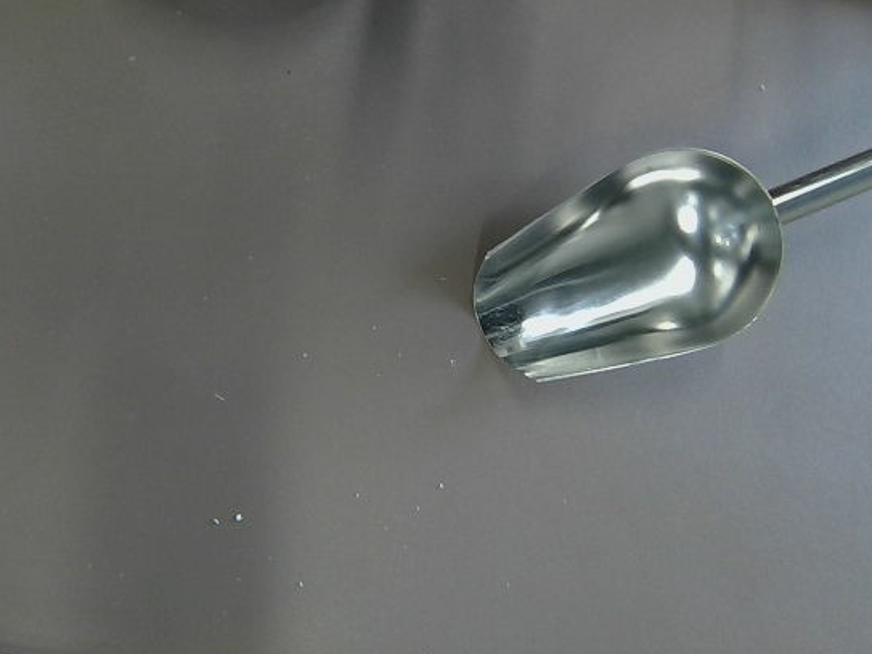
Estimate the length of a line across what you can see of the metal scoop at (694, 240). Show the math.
Actual size ≈ 19.3 cm
Edge pixels: (493, 351), (841, 161)
Apparent size = √((841 - 493)² + (351 - 161)²) = 396 px
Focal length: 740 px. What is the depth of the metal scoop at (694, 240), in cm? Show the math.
Distance from the camera = focal length × actual size / apparent size = 740 × 19.3 / 396 = 36.1 cm
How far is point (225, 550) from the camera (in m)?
0.370
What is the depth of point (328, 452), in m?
0.376
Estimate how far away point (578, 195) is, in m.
0.366
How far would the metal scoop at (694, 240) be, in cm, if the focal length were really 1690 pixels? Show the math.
Distance from the camera = focal length × actual size / apparent size = 1690 × 19.3 / 396 = 82.4 cm
